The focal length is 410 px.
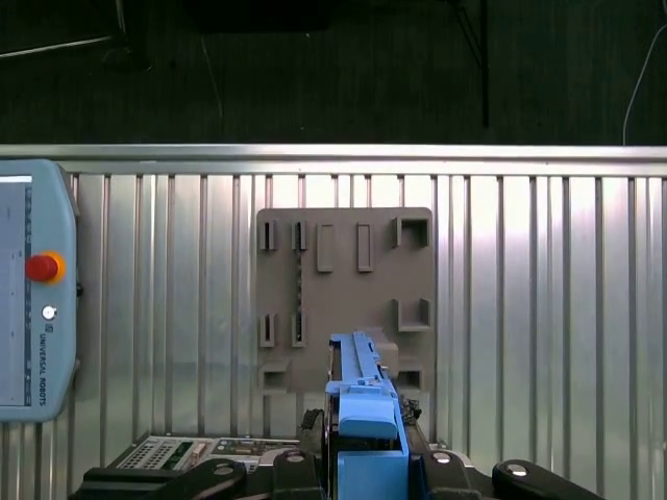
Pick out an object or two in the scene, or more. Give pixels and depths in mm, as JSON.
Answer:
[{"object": "teach pendant", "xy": [31, 293], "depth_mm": 452}, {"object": "grey fixture block", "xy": [344, 293], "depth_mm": 479}]

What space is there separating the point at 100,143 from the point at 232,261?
42.74 inches

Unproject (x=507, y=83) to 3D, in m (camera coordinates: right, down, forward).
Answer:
(0.536, -0.526, 1.262)

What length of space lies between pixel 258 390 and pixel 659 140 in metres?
1.442

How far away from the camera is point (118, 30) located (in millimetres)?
1154

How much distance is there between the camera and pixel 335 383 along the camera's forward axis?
164 millimetres

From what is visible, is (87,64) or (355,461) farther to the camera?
(87,64)

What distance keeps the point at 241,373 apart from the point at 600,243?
0.456m

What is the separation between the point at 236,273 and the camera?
0.491 metres

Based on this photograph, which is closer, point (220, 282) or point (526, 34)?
point (220, 282)

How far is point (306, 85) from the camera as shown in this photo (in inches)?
50.55

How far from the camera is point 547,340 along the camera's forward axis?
487 mm

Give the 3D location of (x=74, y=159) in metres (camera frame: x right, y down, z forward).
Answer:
(-0.314, -0.115, 0.497)

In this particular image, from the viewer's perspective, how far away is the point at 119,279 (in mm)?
492

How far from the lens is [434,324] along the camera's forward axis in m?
0.491

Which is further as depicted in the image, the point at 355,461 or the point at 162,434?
the point at 162,434

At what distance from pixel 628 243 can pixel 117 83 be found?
1425 mm

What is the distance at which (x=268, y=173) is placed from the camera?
49.2cm
